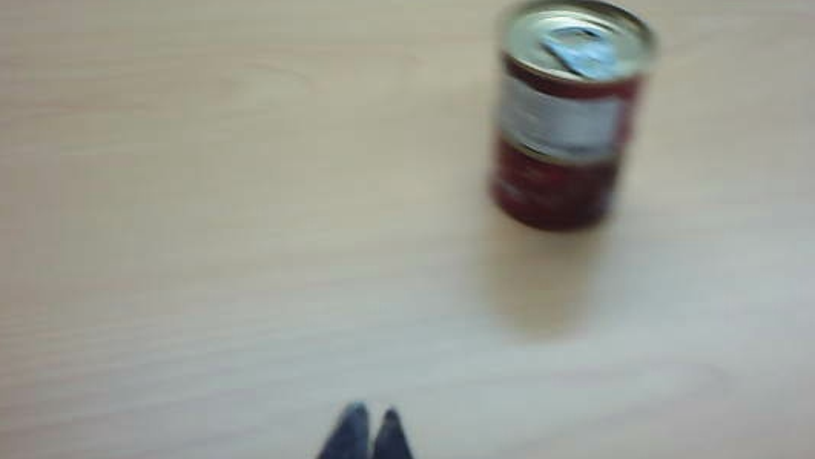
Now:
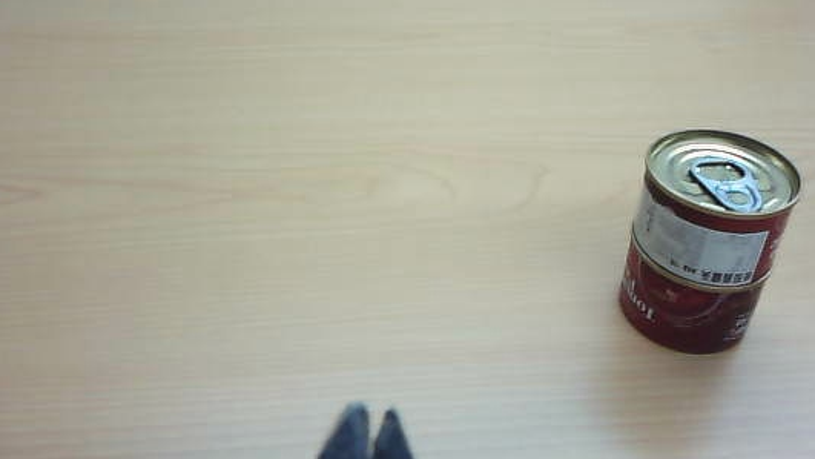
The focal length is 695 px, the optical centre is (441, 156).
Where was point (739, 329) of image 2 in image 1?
[602, 202]
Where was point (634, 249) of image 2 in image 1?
[500, 131]
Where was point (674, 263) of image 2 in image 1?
[535, 140]
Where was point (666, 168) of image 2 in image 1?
[519, 38]
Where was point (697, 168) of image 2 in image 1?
[549, 36]
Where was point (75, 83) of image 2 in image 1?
out of view
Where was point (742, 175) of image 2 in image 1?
[594, 41]
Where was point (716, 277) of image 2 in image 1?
[573, 150]
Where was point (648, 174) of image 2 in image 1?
[500, 46]
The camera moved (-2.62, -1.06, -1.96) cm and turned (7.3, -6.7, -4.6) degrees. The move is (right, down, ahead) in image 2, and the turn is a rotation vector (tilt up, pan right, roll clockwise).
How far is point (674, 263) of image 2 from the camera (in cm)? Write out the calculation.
In image 1: (535, 140)
Lens distortion: small
Corrected for the turn = (535, 140) rotated by (-7.3, 6.7, 4.6) degrees = (618, 241)
Disparity in x = 618 - 674 = -56 px
Pixels from centre = 618 - 441 = 177 px
Depth = (focal length · move right - pixels from centre · move ahead) / disparity = (695 · (-2.62) - 177 · (-1.96)) / (-56) = (-1820.9 - (-346.92)) / (-56) = -1473.98 / (-56) = 26.3 cm
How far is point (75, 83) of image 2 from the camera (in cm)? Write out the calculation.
In image 1: out of view, so can't triangulate
Depth ≈ 47.3 cm
